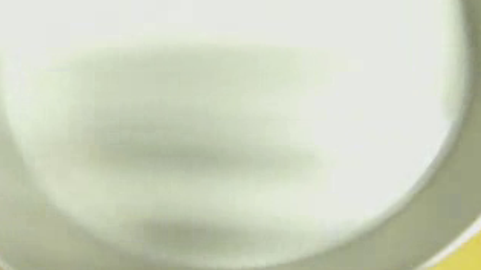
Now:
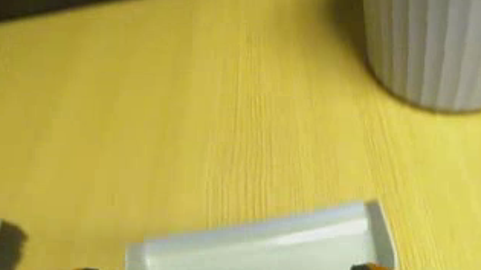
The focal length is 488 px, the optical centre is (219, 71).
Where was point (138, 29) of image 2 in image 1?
hidden
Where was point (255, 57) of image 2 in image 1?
hidden
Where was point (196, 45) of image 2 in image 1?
hidden
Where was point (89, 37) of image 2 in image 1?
hidden
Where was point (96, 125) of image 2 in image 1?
hidden
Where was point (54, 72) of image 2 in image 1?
out of view
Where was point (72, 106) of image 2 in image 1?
out of view
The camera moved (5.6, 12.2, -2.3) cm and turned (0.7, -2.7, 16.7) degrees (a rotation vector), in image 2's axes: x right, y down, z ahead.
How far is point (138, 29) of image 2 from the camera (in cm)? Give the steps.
Match in image 1: hidden, so can't triangulate
Estimated depth ≈ 70.2 cm
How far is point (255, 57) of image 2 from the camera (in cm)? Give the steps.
Match in image 1: hidden, so can't triangulate
Estimated depth ≈ 59.5 cm
